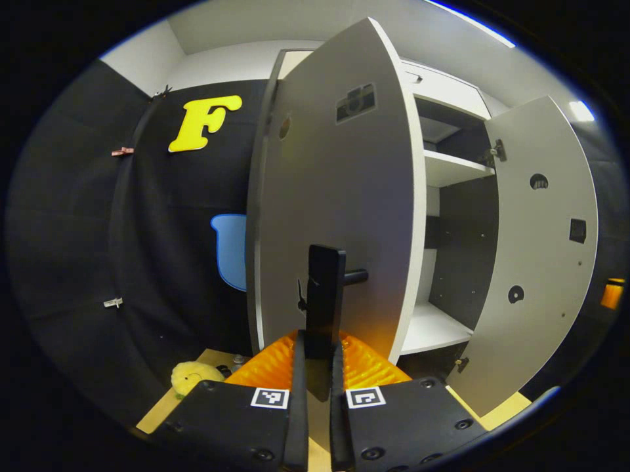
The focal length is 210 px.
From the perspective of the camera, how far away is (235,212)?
69.1cm

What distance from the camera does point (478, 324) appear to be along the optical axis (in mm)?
339

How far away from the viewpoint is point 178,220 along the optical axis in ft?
2.194

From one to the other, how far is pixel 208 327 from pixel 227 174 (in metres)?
0.689

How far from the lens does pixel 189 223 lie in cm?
67.5

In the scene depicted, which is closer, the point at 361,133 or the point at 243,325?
the point at 361,133

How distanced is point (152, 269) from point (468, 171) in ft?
3.639

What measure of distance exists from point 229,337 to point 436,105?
1097 mm

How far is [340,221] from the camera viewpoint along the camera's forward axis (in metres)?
0.162

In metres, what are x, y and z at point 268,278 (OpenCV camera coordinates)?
(-0.068, 0.070, 0.291)

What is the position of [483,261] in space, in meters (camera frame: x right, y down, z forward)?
(0.409, 0.067, 0.384)

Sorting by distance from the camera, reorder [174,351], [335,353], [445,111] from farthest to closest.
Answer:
[174,351] > [445,111] > [335,353]

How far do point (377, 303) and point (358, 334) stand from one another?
0.118 ft

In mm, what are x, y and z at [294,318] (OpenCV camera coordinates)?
(-23, 111, 229)

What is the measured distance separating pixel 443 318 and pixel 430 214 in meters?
0.378

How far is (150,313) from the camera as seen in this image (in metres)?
0.659

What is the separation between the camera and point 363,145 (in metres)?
0.140

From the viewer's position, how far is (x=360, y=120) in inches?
5.50

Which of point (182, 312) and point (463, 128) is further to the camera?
point (182, 312)

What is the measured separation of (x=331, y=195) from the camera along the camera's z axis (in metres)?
0.172

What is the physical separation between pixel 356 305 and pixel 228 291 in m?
0.683

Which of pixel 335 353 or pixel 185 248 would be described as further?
pixel 185 248

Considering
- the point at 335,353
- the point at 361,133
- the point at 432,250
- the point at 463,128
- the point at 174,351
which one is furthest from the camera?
the point at 174,351
